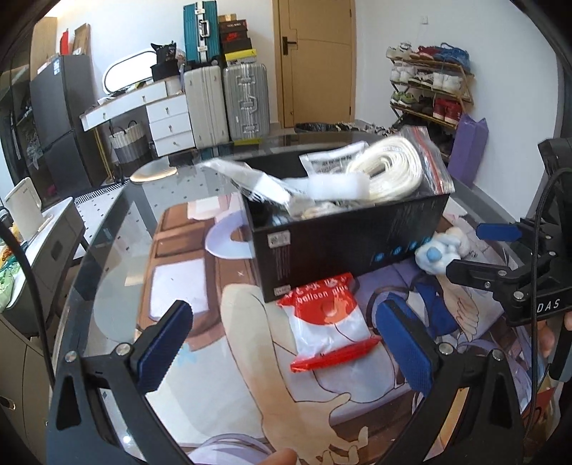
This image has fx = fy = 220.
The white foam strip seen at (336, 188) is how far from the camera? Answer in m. The depth is 0.170 m.
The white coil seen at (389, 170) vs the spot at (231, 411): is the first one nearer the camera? No.
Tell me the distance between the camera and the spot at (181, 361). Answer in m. Somewhere near 0.128 m.
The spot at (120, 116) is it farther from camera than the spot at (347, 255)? Yes.
